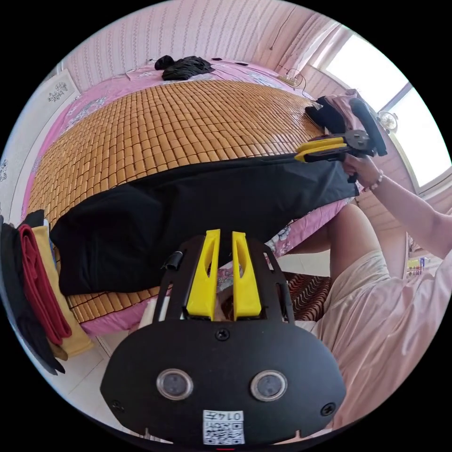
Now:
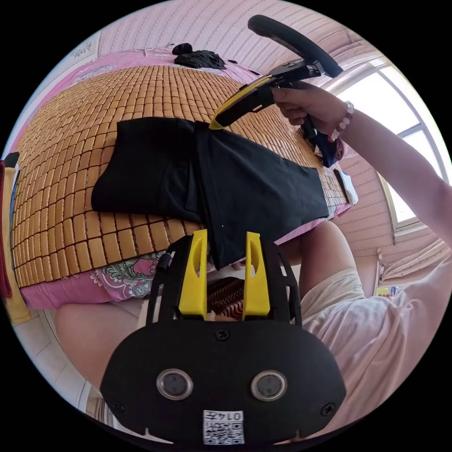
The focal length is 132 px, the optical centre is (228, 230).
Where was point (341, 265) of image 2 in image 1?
[366, 248]
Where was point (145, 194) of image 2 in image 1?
[194, 225]
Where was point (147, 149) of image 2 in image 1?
[181, 185]
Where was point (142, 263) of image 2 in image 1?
hidden
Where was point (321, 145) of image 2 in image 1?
[329, 126]
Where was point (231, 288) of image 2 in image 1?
hidden
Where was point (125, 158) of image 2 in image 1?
[166, 197]
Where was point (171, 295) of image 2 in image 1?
on the gripper
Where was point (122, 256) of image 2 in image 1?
hidden
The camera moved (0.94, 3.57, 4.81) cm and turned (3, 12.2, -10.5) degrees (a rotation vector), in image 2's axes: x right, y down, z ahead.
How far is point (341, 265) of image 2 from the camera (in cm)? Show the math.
In image 1: (366, 248)
Lens distortion: too large to triangulate
Depth by eye ≈ 27.3 cm
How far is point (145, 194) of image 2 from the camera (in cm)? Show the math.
In image 1: (194, 225)
Lens distortion: too large to triangulate
Depth by eye ≈ 14.9 cm
